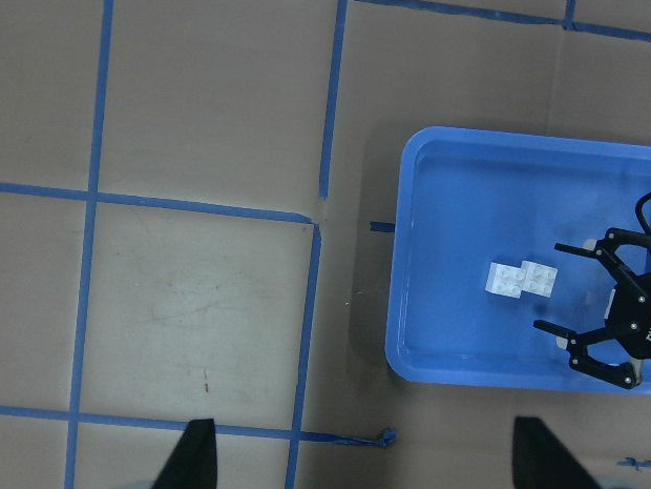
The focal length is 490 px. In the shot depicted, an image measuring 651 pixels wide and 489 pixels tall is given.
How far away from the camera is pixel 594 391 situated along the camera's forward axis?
20.49 inches

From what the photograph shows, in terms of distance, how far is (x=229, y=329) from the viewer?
0.533 metres

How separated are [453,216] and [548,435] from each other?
0.420m

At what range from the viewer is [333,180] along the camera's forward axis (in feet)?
1.733

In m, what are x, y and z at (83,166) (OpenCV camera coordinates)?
(-0.256, -0.082, 0.517)

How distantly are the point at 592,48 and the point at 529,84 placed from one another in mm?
81

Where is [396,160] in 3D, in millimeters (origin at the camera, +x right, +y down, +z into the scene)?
(77, -91, 529)

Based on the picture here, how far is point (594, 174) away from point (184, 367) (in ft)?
1.641

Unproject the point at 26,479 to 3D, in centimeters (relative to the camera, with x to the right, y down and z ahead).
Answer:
(-32.8, 25.7, 53.2)

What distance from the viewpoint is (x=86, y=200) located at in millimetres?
519

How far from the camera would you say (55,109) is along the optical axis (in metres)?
0.512

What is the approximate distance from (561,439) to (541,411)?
0.041 metres

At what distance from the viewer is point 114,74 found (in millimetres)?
513

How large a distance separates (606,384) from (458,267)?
0.200m

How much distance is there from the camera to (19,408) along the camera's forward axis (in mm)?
528

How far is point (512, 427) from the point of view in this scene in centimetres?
55.1

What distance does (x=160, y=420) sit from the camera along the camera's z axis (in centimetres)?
53.5

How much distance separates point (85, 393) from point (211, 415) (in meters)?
0.138
